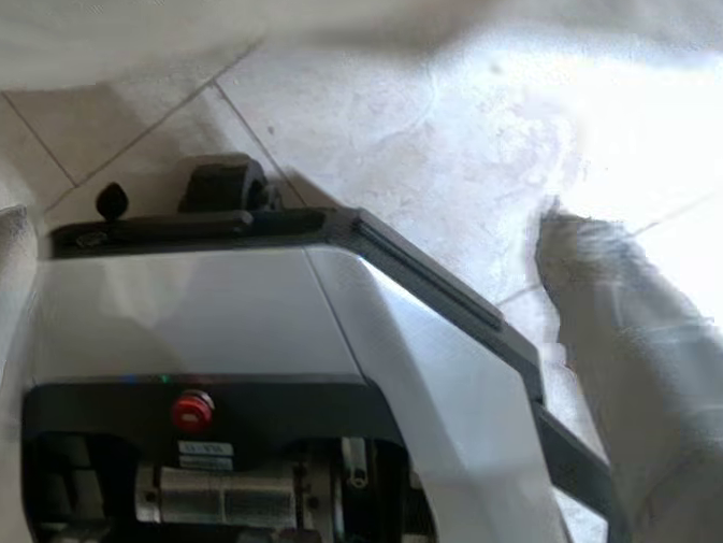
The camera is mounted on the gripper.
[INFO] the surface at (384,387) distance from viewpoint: 45.5cm
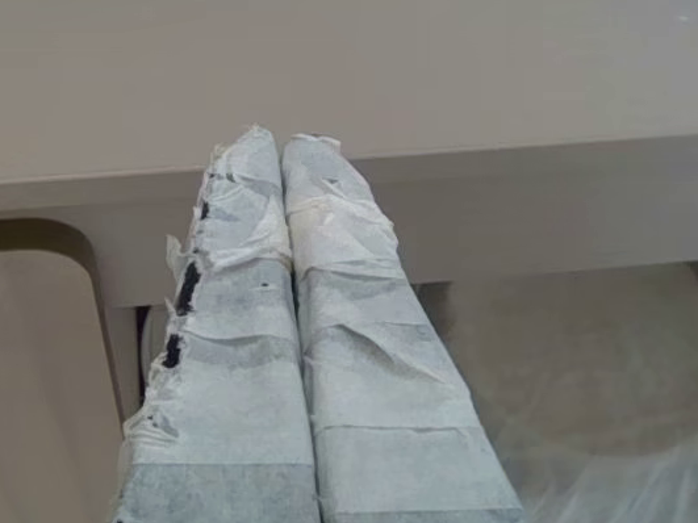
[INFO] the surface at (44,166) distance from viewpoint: 30.2cm
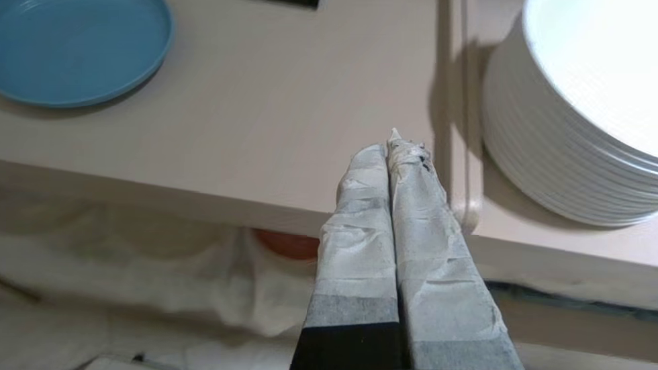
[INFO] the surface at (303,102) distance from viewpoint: 45.7cm
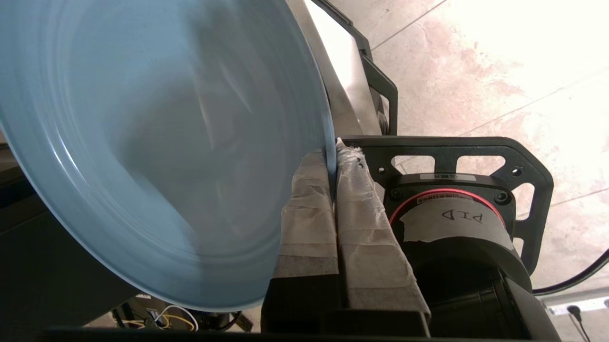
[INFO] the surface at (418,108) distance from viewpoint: 85.1cm
